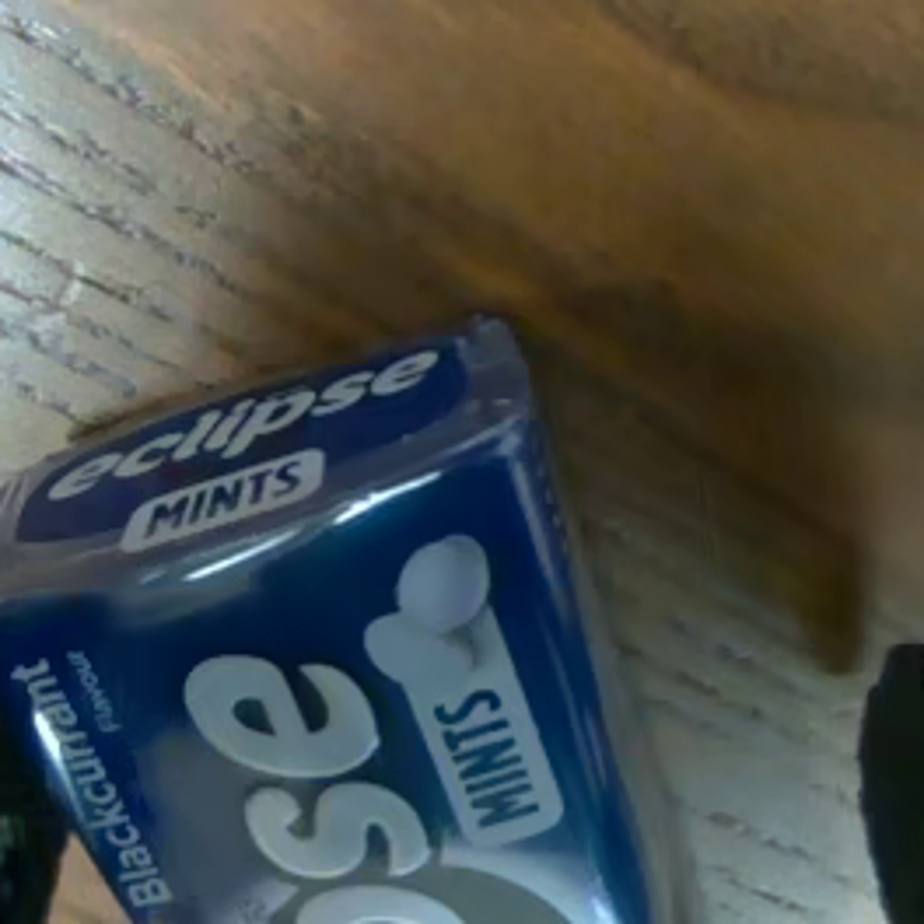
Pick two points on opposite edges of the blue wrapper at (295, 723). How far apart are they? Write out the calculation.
Physical size ≈ 3.7 cm
Endpoints: (60, 798), (590, 630)
Apparent size = √((590 - 60)² + (798 - 630)²) = 556 px
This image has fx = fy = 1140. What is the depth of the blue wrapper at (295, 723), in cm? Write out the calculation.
Depth = focal length × physical size / apparent size = 1140 × 3.7 / 556 = 7.6 cm
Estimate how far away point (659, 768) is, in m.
0.10
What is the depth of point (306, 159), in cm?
8.3
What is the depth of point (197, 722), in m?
0.07
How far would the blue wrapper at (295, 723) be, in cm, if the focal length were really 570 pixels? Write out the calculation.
Depth = focal length × physical size / apparent size = 570 × 3.7 / 556 = 3.8 cm
